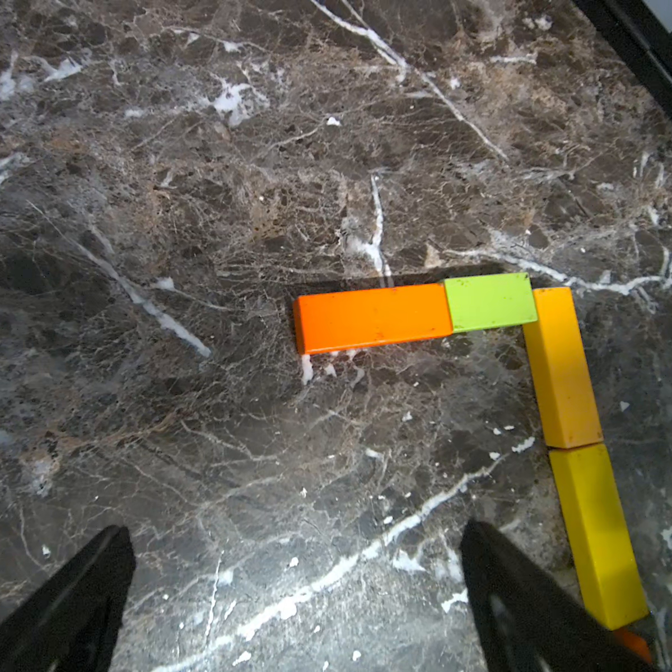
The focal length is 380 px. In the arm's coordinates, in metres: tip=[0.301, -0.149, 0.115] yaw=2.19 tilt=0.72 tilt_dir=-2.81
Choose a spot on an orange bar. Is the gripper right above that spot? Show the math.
Orange bar: pixel (343, 320)
Where the gripper would land: (244, 476)
Error right in the picture ≈ 0.049 m
Error up in the picture ≈ 0.074 m
Picture right, in the arm's axes = (cos(yaw), sin(yaw)) = (cos(2.19), sin(2.19)) = (-0.580, 0.814)
Picture up, in the arm's axes = (-sin(yaw), cos(yaw)) = (-0.814, -0.580)
Move = error right * picture right + error up * picture up = 0.049 * (-0.580, 0.814) + 0.074 * (-0.814, -0.580) = (-0.089, -0.003) m
New position = tip + move = (0.301, -0.149) + (-0.089, -0.003) = (0.212, -0.152) m
Length of the move = sqrt((-0.089)^2 + (-0.003)^2) = 0.089 m
Lined up (within 0.02 m)? 0.089 >= 0.02, so no
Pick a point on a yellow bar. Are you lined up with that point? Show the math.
Yellow bar: pixel (612, 591)
Where the gripper would land: (244, 476)
Error right in the picture ≈ 0.206 m
Error up in the picture ≈ -0.064 m
Picture right, in the arm's axes = (cos(yaw), sin(yaw)) = (cos(2.19), sin(2.19)) = (-0.580, 0.814)
Picture up, in the arm's axes = (-sin(yaw), cos(yaw)) = (-0.814, -0.580)
Move = error right * picture right + error up * picture up = 0.206 * (-0.580, 0.814) + (-0.064) * (-0.814, -0.580) = (-0.067, 0.205) m
New position = tip + move = (0.301, -0.149) + (-0.067, 0.205) = (0.234, 0.056) m
Length of the move = sqrt((-0.067)^2 + 0.205^2) = 0.216 m
Lined up (within 0.02 m)? 0.216 >= 0.02, so no
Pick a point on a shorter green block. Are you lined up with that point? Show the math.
Shorter green block: pixel (489, 302)
Where the gripper would land: (244, 476)
Error right in the picture ≈ 0.141 m
Error up in the picture ≈ 0.088 m
Picture right, in the arm's axes = (cos(yaw), sin(yaw)) = (cos(2.19), sin(2.19)) = (-0.580, 0.814)
Picture up, in the arm's axes = (-sin(yaw), cos(yaw)) = (-0.814, -0.580)
Move = error right * picture right + error up * picture up = 0.141 * (-0.580, 0.814) + 0.088 * (-0.814, -0.580) = (-0.153, 0.064) m
New position = tip + move = (0.301, -0.149) + (-0.153, 0.064) = (0.148, -0.085) m
Length of the move = sqrt((-0.153)^2 + 0.064^2) = 0.166 m
Lined up (within 0.02 m)? 0.166 >= 0.02, so no
